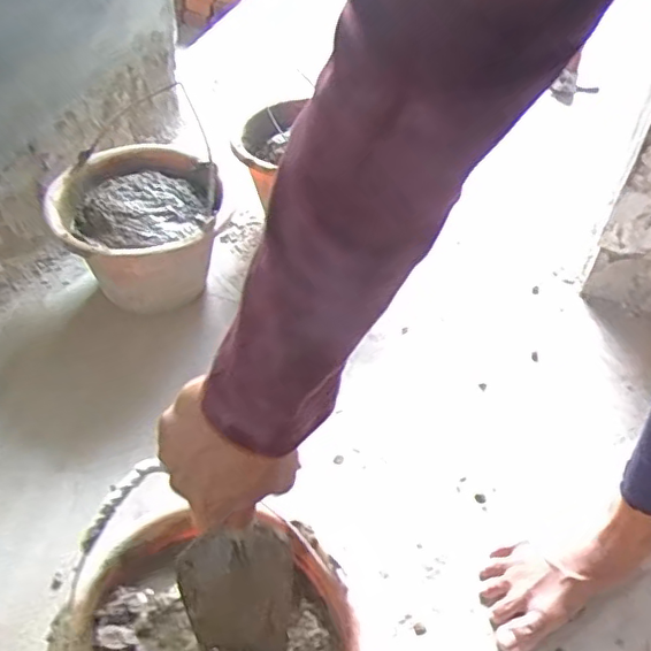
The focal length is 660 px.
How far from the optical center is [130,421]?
2.834 ft

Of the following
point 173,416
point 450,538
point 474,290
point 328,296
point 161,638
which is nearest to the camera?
point 328,296

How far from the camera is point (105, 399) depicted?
89.1cm

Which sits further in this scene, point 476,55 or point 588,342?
point 588,342

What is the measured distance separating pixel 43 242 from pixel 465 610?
75.4cm

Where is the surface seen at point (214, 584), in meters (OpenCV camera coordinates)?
(-0.089, 0.208, 0.525)

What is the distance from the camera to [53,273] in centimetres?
97.3

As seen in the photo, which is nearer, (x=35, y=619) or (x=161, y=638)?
(x=161, y=638)

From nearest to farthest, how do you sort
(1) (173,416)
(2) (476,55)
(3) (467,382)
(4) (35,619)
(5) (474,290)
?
(2) (476,55) < (1) (173,416) < (4) (35,619) < (3) (467,382) < (5) (474,290)

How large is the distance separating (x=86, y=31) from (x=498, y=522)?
84.4 cm

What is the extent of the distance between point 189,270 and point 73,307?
0.211 m

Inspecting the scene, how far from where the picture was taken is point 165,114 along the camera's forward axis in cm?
124.3

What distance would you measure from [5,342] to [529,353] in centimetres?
73.3

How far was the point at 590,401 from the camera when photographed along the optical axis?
905 mm

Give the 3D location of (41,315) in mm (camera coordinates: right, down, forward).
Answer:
(-407, -14, 941)

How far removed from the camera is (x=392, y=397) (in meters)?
0.861

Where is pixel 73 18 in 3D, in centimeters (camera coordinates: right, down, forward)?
(-33.5, -40.6, 87.0)

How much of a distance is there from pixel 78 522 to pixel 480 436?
50.2 cm

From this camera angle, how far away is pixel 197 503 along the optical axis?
424 mm

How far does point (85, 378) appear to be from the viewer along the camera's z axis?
908 millimetres

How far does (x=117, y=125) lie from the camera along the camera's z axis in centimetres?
106.0

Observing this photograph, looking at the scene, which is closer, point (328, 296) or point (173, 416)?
point (328, 296)

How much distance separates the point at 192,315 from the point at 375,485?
373 mm
